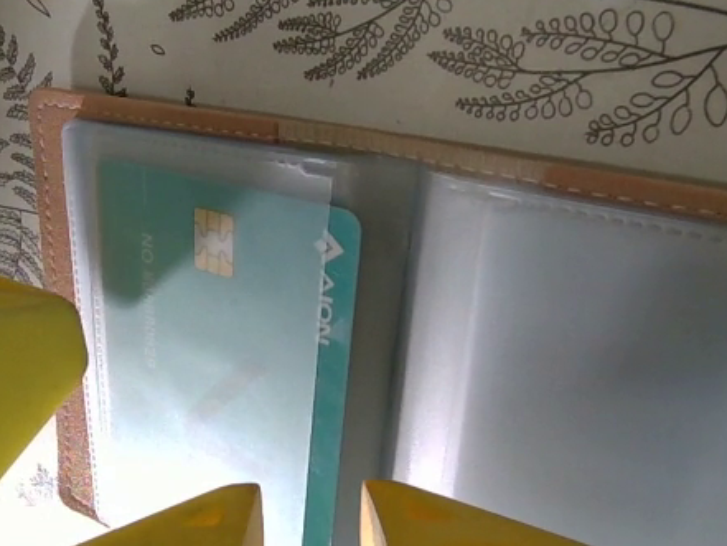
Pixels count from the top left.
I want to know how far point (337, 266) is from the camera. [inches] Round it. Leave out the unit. 4
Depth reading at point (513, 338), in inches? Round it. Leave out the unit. 4
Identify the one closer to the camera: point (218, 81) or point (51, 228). point (218, 81)
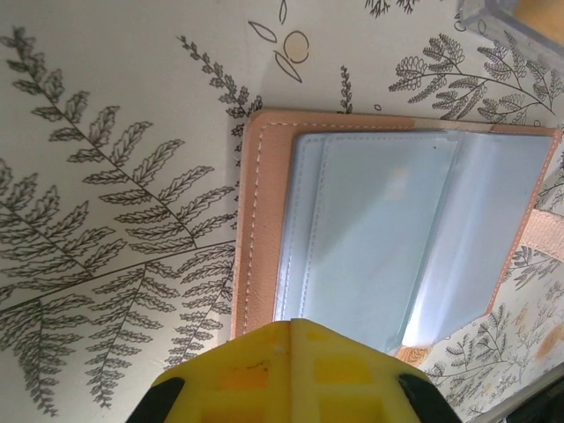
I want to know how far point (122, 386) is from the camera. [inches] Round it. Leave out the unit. 4
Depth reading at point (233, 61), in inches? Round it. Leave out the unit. 3
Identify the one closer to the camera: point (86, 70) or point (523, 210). point (86, 70)
